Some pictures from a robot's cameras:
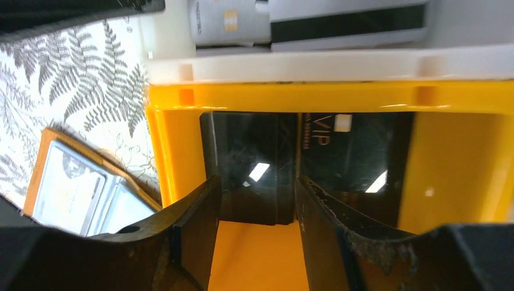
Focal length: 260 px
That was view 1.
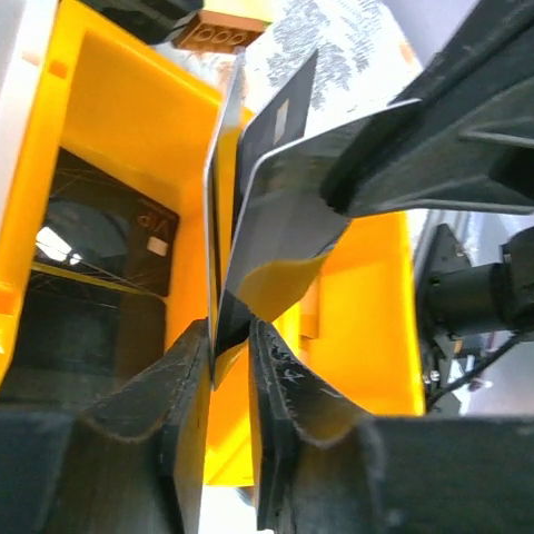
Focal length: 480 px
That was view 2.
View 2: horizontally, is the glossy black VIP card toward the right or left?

left

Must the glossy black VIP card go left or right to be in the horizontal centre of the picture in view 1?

left

